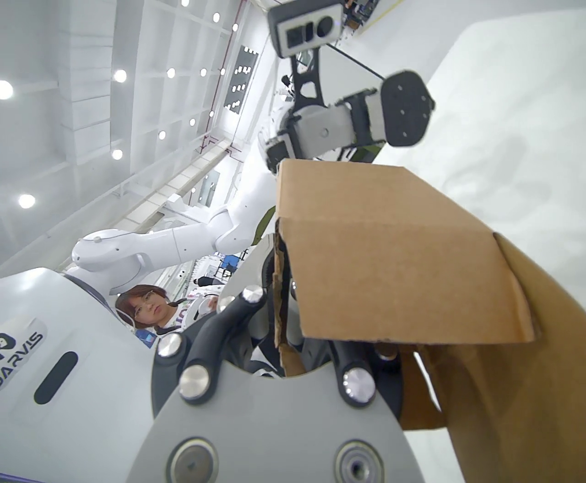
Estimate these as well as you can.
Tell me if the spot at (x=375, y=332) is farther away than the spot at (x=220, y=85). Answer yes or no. No
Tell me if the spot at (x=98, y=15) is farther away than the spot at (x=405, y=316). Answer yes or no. Yes
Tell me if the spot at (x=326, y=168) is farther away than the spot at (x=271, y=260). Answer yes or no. Yes
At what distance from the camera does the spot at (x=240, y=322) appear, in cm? 7.5 cm
